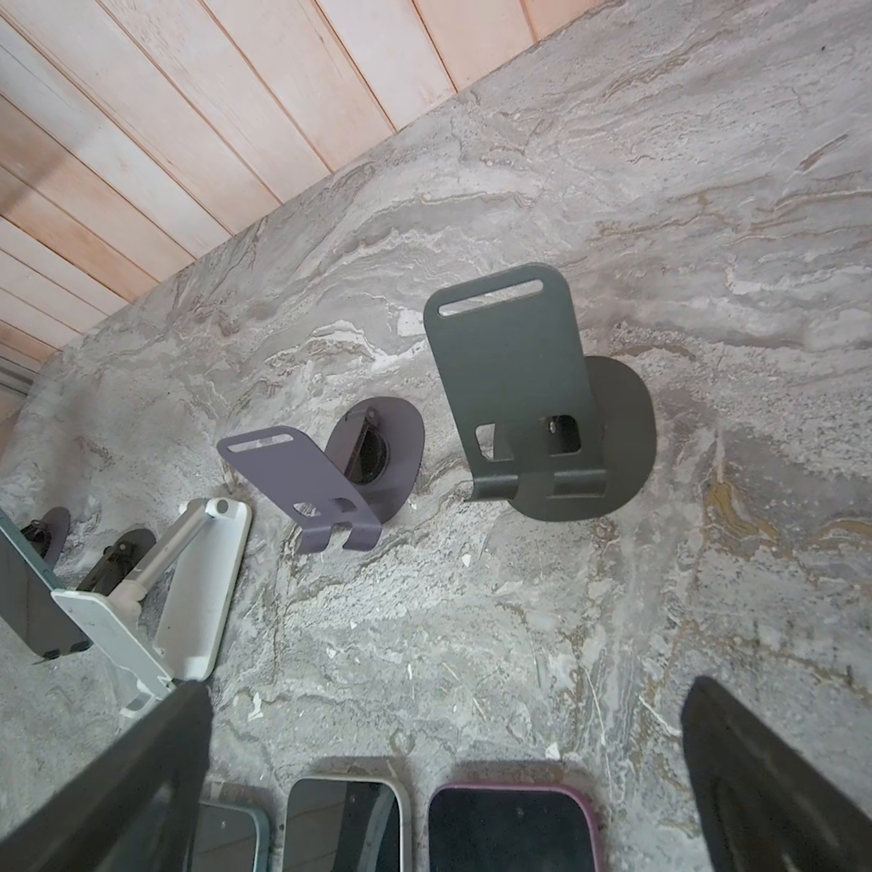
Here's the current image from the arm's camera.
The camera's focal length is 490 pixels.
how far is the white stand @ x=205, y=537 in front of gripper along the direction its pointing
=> Approximately 22.3 centimetres.
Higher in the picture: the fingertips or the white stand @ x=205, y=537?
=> The white stand @ x=205, y=537.
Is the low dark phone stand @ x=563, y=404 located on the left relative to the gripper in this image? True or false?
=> False.
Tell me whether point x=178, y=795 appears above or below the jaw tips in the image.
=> Below.
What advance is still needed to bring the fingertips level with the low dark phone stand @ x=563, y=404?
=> Approximately 10.4 centimetres.
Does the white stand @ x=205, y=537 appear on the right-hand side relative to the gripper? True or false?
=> False.
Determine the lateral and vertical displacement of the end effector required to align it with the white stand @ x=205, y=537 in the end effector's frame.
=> 17.0 centimetres left and 13.9 centimetres down.
